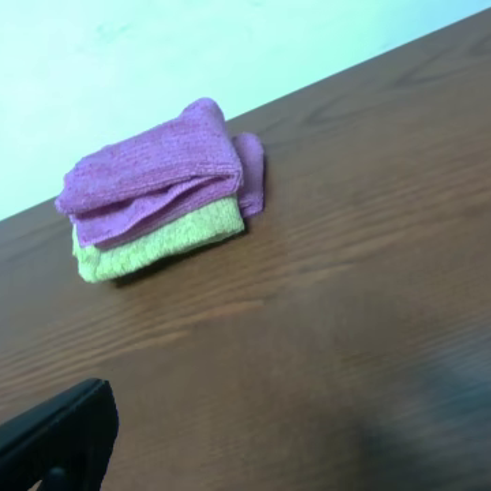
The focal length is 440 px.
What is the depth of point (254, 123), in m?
0.565
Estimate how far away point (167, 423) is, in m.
0.282
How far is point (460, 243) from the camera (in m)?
0.307
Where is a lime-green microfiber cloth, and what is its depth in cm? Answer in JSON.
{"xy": [210, 224], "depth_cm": 37.7}
